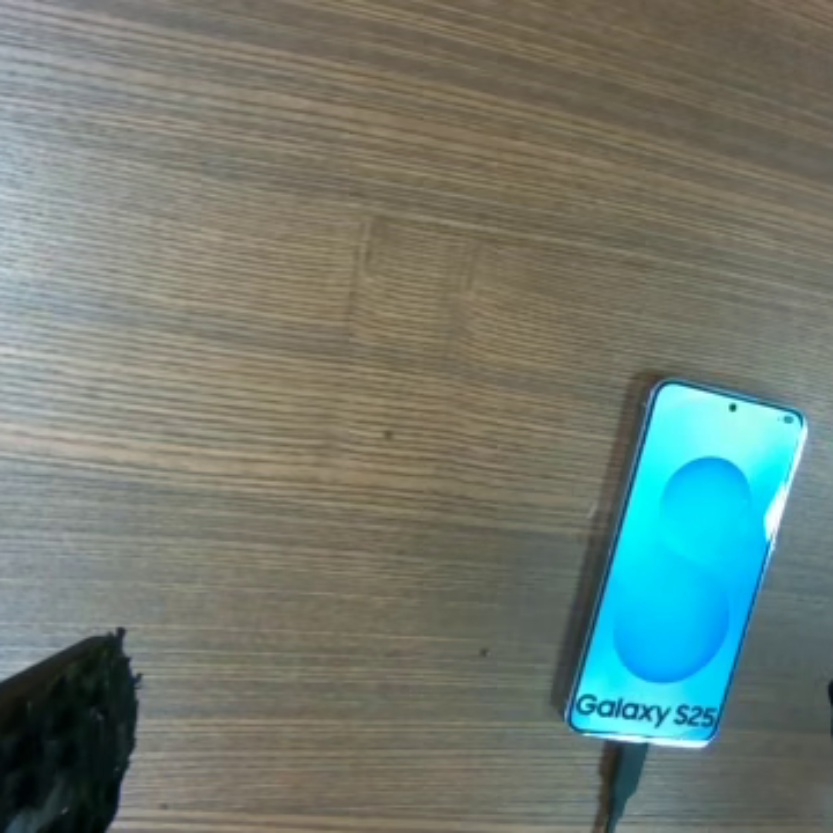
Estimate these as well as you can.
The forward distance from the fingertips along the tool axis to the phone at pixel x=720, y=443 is 0.190 m.
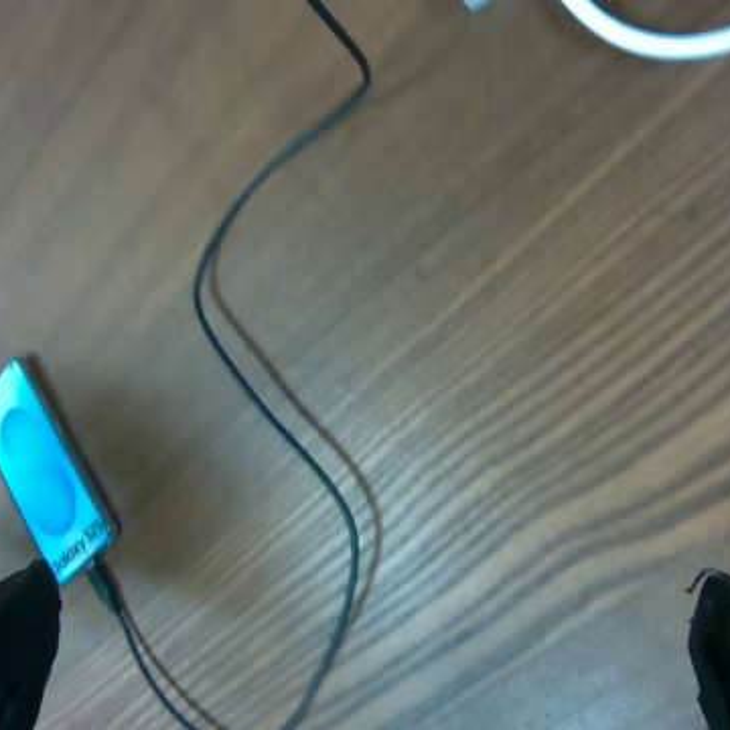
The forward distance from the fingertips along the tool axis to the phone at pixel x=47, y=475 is 0.288 m.
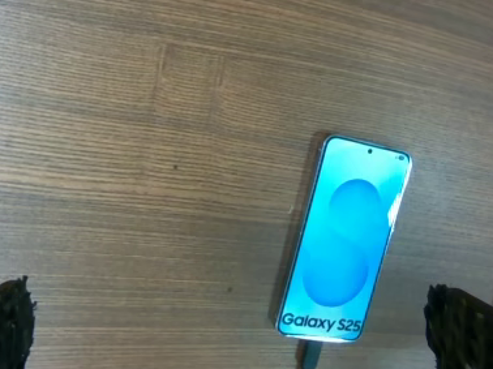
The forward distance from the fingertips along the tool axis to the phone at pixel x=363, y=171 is 0.190 m.
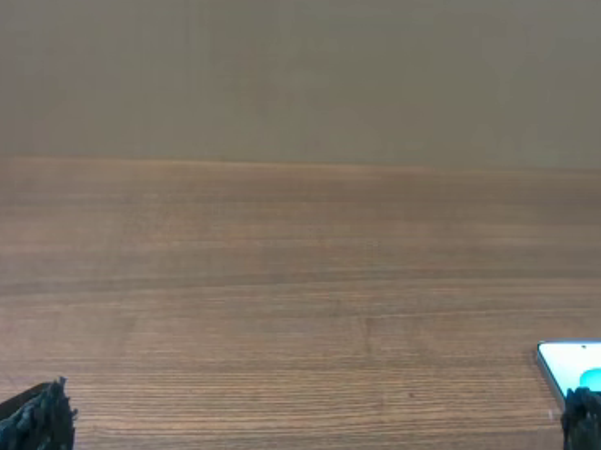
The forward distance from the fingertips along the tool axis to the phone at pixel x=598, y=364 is 0.207 m.
